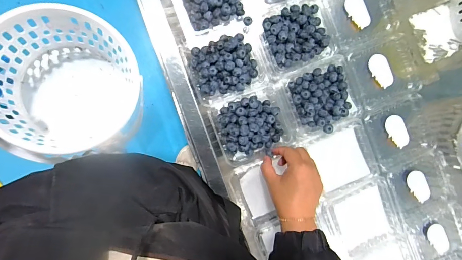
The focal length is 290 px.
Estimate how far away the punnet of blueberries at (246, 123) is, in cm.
49.6
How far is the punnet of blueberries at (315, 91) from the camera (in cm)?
50.0
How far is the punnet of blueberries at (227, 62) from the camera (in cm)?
48.0
